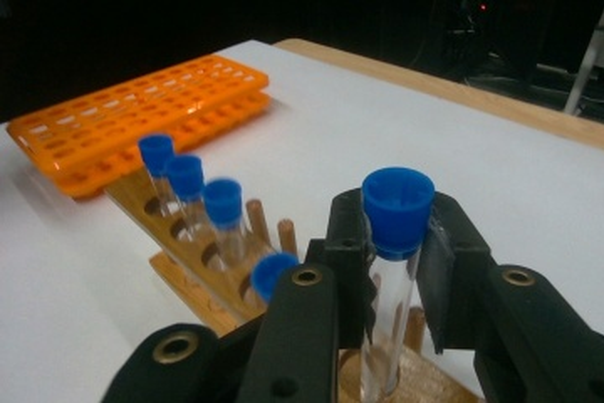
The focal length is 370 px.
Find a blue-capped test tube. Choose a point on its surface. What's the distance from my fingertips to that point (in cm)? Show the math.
Where the fingertips would meet: pixel (383, 222), depth ≈ 11.2 cm
Blue-capped test tube: pixel (183, 165), depth ≈ 16.8 cm
Ahead = object depth - fingertip depth = 16.8 - 11.2 = 5.6 cm
Right of the fingertips ≈ -8.8 cm
Down from the fingertips ≈ -2.3 cm
Distance = √(ahead² + right² + down²) = √(5.6² + (-8.8)² + (-2.3)²) = 10.7 cm
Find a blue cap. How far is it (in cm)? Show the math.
Pixel: (398, 188)
Opposite edges: (398, 168), (398, 259)
Size in pixels = 259 - 168 = 91 px
True size ≈ 2.1 cm
Depth = focal length · true size / size in pixels = 370 · 2.1 / 91 = 8.5 cm
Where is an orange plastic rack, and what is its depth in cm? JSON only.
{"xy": [188, 101], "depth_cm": 39.2}
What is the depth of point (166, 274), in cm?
26.0
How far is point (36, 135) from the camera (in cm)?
34.2
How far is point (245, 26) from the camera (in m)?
1.374
